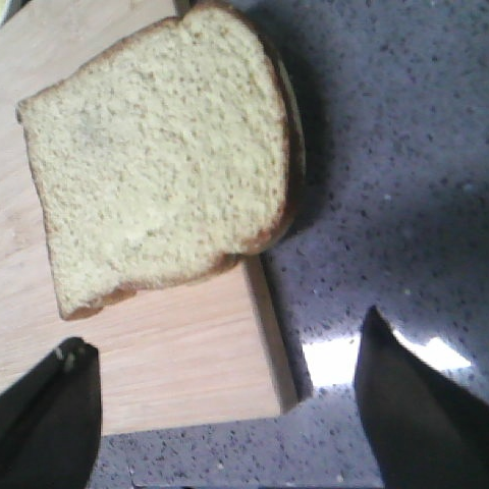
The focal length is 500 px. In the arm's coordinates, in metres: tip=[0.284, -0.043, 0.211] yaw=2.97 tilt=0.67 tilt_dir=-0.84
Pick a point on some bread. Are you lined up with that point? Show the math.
Bread: at (166, 148)
Spot straight below the gripper: (360, 315)
Offset right in the picture ~ -0.070 m
Offset up in the picture ~ 0.072 m
Picture right, in the arm's axes = (cos(yaw), sin(yaw)) = (cos(2.97), sin(2.97)) = (-0.985, 0.171)
Picture up, in the arm's axes = (-sin(yaw), cos(yaw)) = (-0.171, -0.985)
Move = offset right * picture right + offset up * picture up = -0.070 * (-0.985, 0.171) + 0.072 * (-0.171, -0.985) = (0.057, -0.083) m
Target = tip + move = (0.284, -0.043) + (0.057, -0.083) = (0.341, -0.126) m
Distance to move = sqrt(0.057**2 + (-0.083)**2) = 0.101 m
Lined up (within 0.02 m)? 0.101 >= 0.02, so no
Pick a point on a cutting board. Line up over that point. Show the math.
Cutting board: at (193, 354)
Spot straight below the gripper: (360, 315)
Offset right in the picture ~ -0.073 m
Offset up in the picture ~ -0.020 m
Picture right, in the arm's axes = (cos(yaw), sin(yaw)) = (cos(2.97), sin(2.97)) = (-0.985, 0.171)
Picture up, in the arm's axes = (-sin(yaw), cos(yaw)) = (-0.171, -0.985)
Move = offset right * picture right + offset up * picture up = -0.073 * (-0.985, 0.171) + (-0.020) * (-0.171, -0.985) = (0.075, 0.007) m
Target = tip + move = (0.284, -0.043) + (0.075, 0.007) = (0.359, -0.036) m
Distance to move = sqrt(0.075**2 + 0.007**2) = 0.075 m
Already lined up (within 0.02 m)? 0.075 >= 0.02, so no
